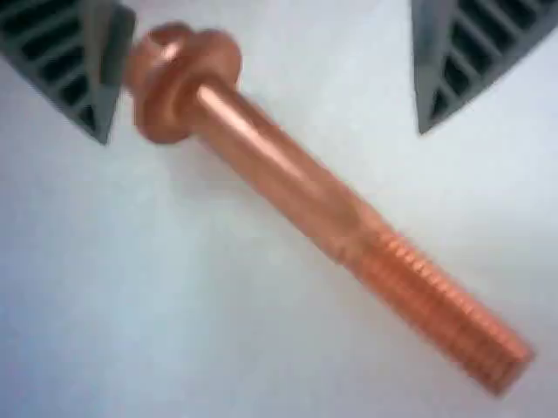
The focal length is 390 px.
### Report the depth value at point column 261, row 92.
15 centimeters

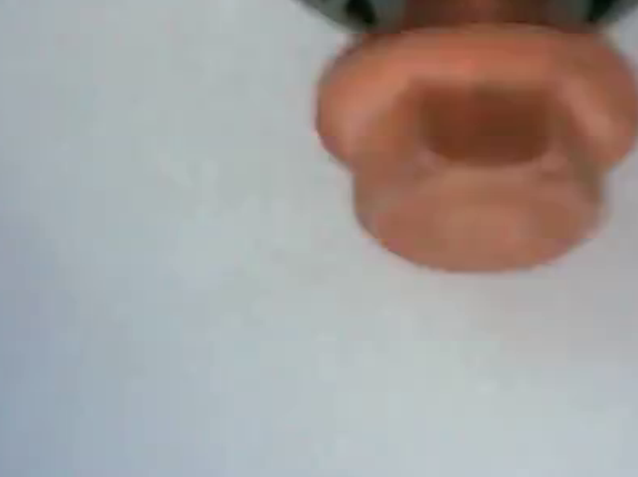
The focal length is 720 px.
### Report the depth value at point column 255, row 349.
15 centimeters

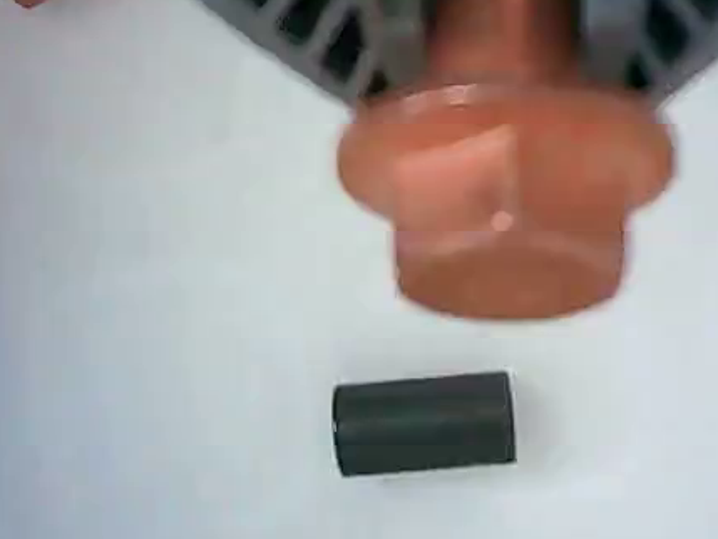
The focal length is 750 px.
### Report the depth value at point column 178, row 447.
31 centimeters

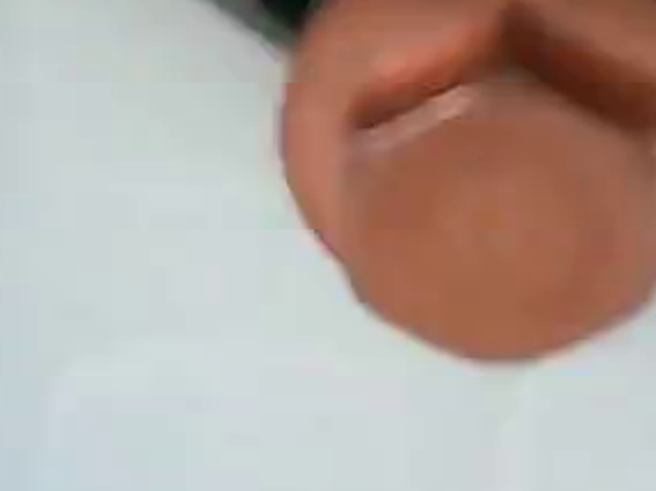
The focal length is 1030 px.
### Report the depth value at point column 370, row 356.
32 centimeters

